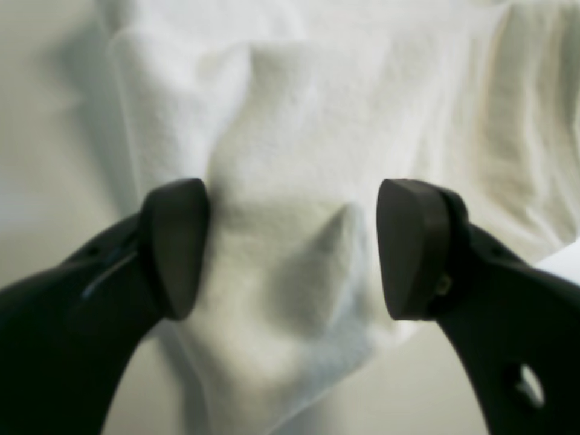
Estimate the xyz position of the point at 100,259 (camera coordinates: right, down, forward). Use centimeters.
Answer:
(-4.0, 0.9, 7.0)

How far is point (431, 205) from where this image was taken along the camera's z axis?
0.078 metres

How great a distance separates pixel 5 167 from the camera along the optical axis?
0.340 feet

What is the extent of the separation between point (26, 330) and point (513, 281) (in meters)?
0.089

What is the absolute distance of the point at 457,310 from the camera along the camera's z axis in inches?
3.09

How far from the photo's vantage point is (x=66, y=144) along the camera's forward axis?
0.111 m

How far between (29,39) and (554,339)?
169mm

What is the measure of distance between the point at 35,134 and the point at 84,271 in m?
0.071

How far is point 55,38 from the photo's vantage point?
117 millimetres

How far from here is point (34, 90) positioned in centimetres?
11.1

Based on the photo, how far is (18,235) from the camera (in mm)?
101

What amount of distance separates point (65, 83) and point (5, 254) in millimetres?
60

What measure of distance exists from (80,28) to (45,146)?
0.153ft

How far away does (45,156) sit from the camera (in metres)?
0.108

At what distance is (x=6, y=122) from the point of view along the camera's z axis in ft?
0.350

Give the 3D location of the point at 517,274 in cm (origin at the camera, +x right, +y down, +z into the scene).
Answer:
(4.5, 1.1, 6.3)

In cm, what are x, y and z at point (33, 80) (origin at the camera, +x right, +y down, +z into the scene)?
(-8.6, -4.6, 11.2)
